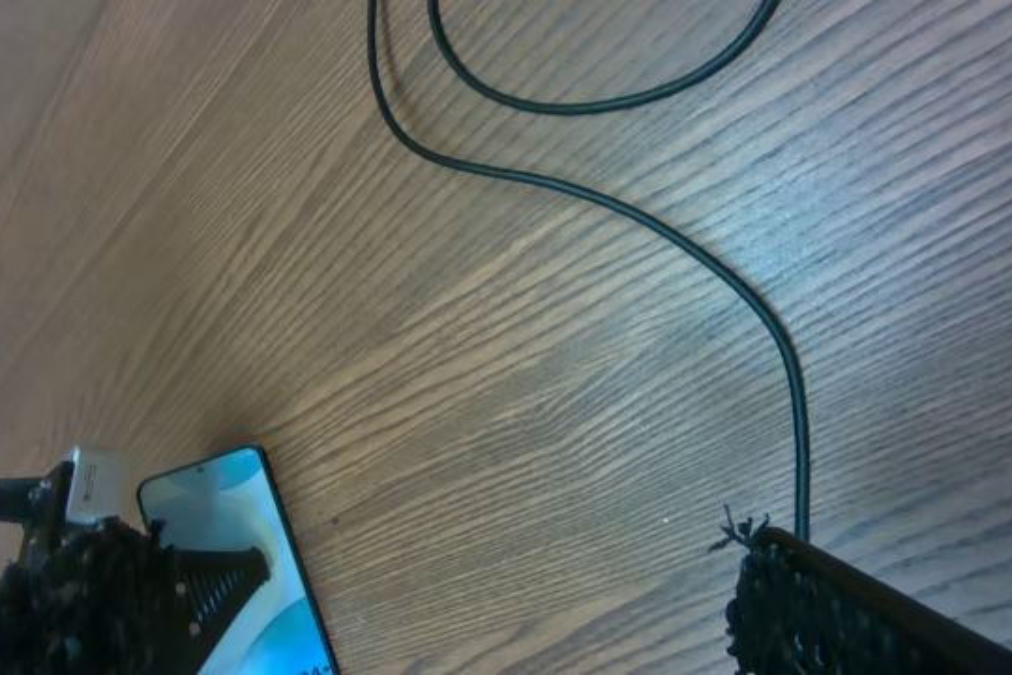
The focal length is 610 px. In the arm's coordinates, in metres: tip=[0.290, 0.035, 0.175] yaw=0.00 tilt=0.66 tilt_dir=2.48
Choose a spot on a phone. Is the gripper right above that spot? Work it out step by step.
Phone: pixel (216, 505)
Going straight down, the gripper lands at: (687, 404)
Error right in the picture ≈ -0.289 m
Error up in the picture ≈ -0.091 m
Picture right, in the arm's axes = (cos(yaw), sin(yaw)) = (cos(0.00), sin(0.00)) = (1.000, 0.000)
Picture up, in the arm's axes = (-sin(yaw), cos(yaw)) = (0.000, 1.000)
Move = error right · picture right + error up · picture up = -0.289 · (1.000, 0.000) + (-0.091) · (0.000, 1.000) = (-0.289, -0.091) m
New position = tip + move = (0.290, 0.035) + (-0.289, -0.091) = (0.001, -0.056) m
Distance to move = √((-0.289)² + (-0.091)²) = 0.303 m
Lined up (within 0.02 m)? 0.303 ≥ 0.02, so no
